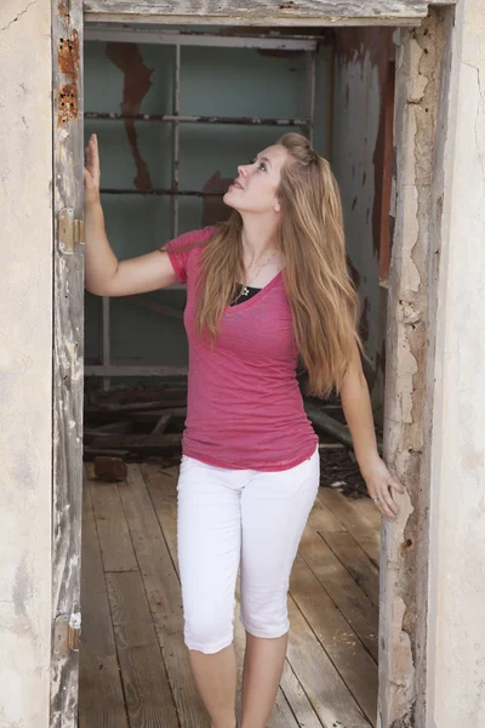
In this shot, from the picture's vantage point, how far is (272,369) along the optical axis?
2.99 m

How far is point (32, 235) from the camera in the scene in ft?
8.91

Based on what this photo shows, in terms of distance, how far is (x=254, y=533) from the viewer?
2938 mm

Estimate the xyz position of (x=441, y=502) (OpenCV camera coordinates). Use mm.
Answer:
(578, 402, 2990)

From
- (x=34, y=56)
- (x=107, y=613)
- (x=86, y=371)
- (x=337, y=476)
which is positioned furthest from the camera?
(x=86, y=371)

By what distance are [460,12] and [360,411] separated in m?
1.16

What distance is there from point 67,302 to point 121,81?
6.96 metres

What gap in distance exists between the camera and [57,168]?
8.93 feet

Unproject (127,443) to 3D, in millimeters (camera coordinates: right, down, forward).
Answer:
(-799, 554, 7199)

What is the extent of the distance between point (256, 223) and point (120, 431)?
4820 millimetres

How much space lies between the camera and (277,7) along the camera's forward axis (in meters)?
2.74

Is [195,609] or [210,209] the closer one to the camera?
[195,609]

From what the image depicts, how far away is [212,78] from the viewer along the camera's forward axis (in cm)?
945

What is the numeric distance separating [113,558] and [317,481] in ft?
7.56

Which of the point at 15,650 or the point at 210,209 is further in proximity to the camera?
the point at 210,209

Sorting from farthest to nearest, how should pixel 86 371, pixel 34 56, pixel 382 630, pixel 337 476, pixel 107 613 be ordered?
pixel 86 371, pixel 337 476, pixel 107 613, pixel 382 630, pixel 34 56

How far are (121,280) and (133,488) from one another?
140 inches

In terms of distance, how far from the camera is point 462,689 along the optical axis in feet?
10.1

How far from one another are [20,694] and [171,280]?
4.15 feet

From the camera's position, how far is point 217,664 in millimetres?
2910

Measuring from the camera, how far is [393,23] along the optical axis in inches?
112

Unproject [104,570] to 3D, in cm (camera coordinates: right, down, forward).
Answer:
(-66, 99, 493)

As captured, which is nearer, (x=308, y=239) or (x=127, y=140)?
(x=308, y=239)
